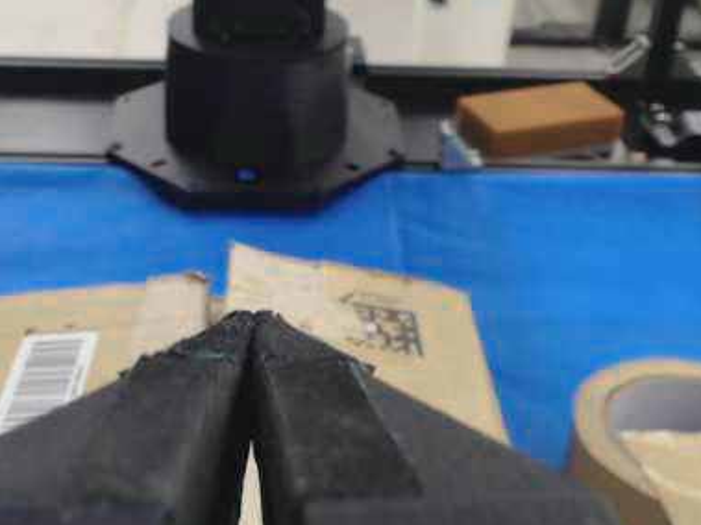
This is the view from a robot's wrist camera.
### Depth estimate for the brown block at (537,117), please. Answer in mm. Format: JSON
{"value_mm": 838}

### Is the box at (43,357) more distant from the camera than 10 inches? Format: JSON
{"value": true}

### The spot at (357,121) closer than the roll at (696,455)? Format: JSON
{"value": false}

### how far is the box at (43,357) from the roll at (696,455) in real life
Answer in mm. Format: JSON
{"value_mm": 274}

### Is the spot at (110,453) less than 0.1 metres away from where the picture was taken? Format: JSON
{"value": true}

